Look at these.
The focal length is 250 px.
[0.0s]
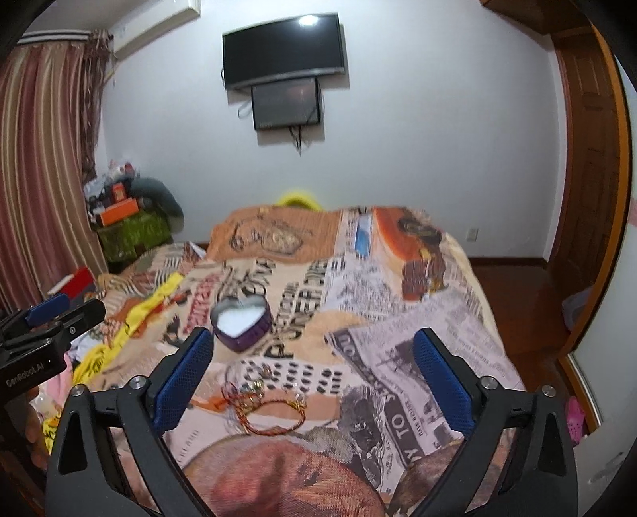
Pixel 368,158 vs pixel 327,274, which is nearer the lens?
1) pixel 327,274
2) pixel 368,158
1

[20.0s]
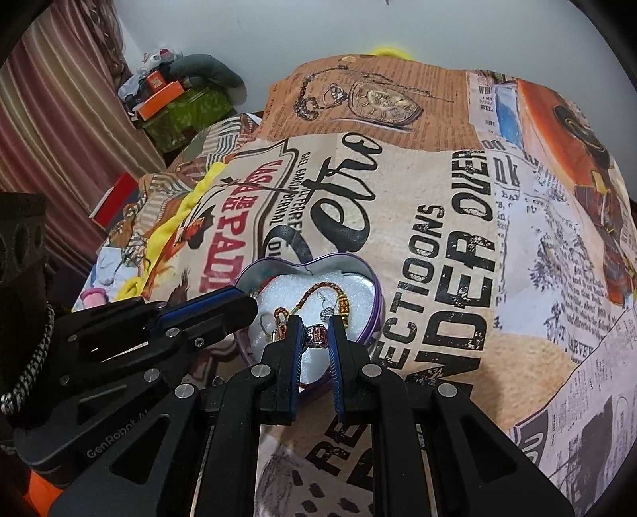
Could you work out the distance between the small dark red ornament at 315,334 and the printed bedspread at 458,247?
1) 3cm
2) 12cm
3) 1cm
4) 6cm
2

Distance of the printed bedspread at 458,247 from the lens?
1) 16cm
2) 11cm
1

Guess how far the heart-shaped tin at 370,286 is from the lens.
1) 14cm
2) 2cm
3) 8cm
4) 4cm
1

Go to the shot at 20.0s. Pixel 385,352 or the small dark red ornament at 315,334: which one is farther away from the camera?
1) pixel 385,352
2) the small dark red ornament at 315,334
1

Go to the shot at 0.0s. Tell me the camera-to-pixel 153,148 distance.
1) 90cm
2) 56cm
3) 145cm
3

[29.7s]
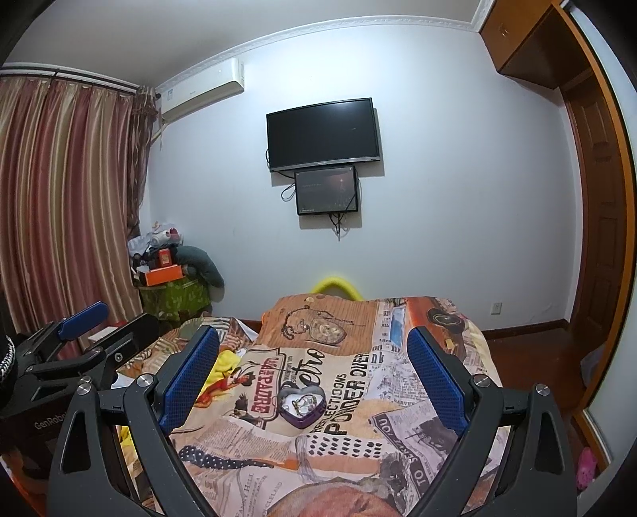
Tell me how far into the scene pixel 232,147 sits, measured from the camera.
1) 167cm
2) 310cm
1

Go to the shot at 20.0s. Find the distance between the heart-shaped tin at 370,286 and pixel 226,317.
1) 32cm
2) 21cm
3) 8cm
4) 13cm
3

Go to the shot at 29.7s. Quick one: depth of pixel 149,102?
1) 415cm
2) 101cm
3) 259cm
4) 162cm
4

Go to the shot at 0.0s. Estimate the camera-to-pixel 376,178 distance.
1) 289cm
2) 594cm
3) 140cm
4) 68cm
3

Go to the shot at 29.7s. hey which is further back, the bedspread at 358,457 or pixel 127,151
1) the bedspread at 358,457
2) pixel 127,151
2

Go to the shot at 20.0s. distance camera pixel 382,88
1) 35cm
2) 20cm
1

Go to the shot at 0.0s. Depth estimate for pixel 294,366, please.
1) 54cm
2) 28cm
2

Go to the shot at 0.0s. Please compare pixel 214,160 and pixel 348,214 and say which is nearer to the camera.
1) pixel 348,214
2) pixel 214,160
1

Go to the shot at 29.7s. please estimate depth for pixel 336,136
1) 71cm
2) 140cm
2

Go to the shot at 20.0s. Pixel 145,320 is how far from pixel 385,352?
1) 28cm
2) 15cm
2

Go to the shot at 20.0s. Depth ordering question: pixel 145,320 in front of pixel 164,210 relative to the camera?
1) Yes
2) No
1

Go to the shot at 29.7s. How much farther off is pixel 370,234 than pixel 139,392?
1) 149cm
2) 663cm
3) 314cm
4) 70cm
1

